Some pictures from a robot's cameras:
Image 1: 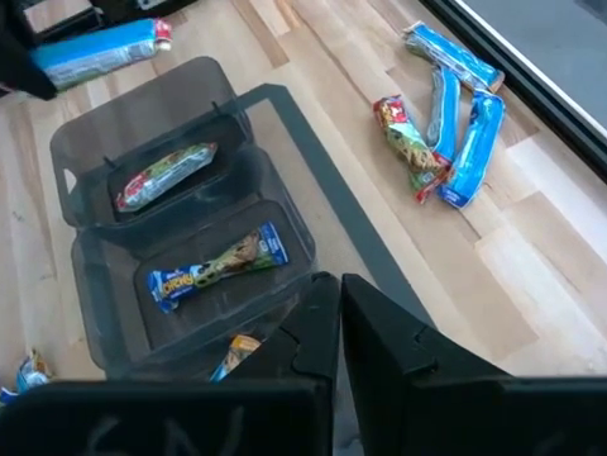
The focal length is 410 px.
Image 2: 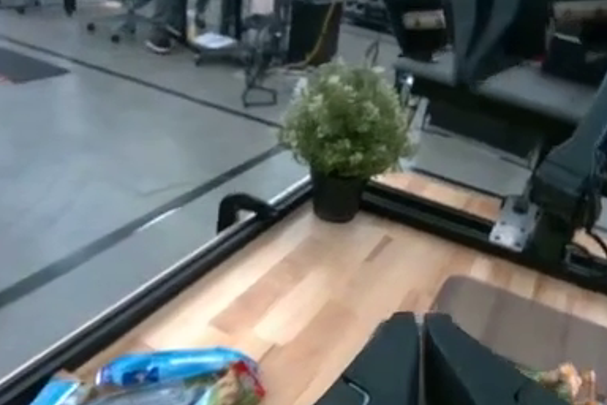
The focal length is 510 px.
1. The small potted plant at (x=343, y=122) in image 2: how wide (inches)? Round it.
6 inches
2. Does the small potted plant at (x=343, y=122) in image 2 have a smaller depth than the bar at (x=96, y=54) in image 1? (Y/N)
N
